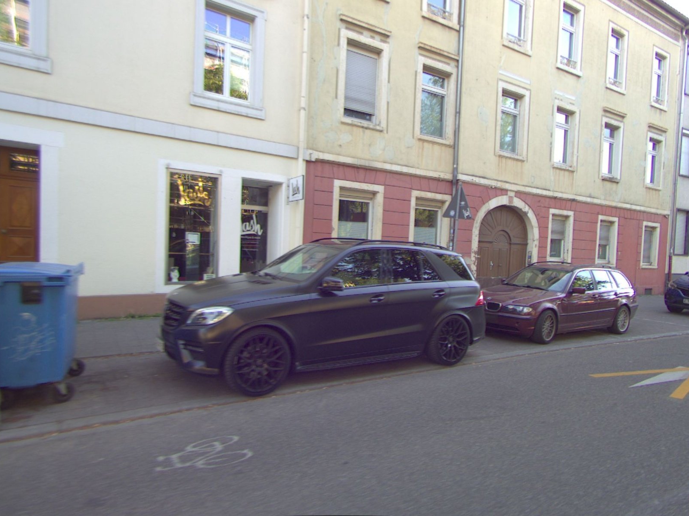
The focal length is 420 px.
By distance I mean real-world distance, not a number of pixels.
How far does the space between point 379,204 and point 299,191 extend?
8.07 feet

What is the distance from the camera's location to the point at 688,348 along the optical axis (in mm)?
7826

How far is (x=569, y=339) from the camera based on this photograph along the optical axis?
8180mm

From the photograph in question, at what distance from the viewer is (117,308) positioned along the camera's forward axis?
790cm

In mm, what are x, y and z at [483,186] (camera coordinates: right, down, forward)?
(4225, -2092, 12953)

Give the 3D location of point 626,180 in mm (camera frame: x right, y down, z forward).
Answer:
(11494, -3034, 17456)

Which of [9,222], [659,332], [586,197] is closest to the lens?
[9,222]

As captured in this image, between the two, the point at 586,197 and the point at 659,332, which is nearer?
the point at 659,332

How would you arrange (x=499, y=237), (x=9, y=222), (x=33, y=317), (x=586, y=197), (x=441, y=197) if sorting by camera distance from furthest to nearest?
(x=586, y=197), (x=499, y=237), (x=441, y=197), (x=9, y=222), (x=33, y=317)

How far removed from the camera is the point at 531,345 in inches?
295

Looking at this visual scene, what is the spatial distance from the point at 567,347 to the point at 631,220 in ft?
43.7

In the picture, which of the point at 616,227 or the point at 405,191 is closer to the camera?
the point at 405,191

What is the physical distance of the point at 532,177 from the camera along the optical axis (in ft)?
46.6

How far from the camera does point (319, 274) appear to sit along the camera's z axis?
16.9ft

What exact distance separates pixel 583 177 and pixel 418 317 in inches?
520

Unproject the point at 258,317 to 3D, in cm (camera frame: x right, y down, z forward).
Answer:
(-93, 61, 455)

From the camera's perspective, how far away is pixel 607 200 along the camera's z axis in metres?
16.6

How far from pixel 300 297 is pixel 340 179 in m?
6.24

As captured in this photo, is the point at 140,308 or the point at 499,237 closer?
the point at 140,308

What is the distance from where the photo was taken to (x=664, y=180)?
62.3 feet

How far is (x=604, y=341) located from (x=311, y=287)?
6.47m

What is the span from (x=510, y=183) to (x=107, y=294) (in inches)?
455

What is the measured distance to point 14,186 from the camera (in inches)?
297
